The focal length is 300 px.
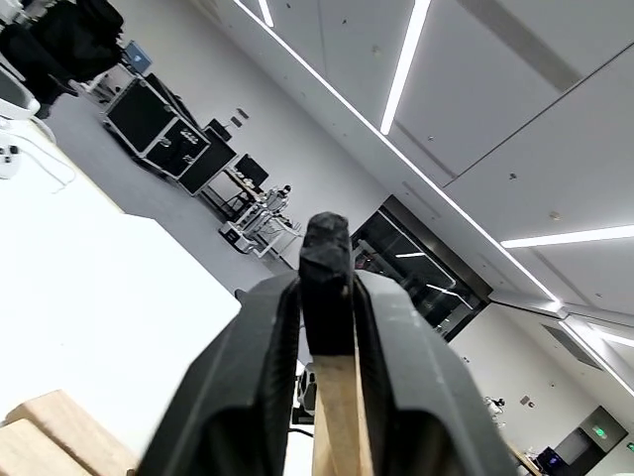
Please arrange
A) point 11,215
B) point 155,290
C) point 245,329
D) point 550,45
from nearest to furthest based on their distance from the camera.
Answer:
point 245,329, point 11,215, point 155,290, point 550,45

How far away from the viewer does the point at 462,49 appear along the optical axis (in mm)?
2099

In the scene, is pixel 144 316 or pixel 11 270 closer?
pixel 11 270

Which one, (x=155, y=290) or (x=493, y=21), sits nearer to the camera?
(x=155, y=290)

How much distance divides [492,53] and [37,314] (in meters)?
2.58

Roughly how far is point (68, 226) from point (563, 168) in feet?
9.57

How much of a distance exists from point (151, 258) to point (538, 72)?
2377 millimetres

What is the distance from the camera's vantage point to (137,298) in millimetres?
453

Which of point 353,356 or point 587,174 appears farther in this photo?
point 587,174

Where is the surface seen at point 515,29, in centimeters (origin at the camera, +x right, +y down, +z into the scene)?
(111.7, -133.7, 173.3)

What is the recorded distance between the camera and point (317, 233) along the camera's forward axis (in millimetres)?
88

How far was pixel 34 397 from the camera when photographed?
244 mm

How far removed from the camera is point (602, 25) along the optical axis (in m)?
1.40

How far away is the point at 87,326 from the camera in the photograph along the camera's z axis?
34.5 centimetres

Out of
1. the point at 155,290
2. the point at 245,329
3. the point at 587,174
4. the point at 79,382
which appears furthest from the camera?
the point at 587,174

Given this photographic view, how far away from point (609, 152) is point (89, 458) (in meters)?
2.75

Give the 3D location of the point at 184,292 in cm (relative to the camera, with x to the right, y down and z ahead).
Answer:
(-26.6, 6.3, 57.6)

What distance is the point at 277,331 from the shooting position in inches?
2.53

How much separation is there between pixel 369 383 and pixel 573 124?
8.627 feet

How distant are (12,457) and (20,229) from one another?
1.044 feet

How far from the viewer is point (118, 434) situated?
0.27m

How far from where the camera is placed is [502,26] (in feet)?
5.82

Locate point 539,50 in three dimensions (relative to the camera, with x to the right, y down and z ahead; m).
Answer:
(1.253, -1.214, 1.729)
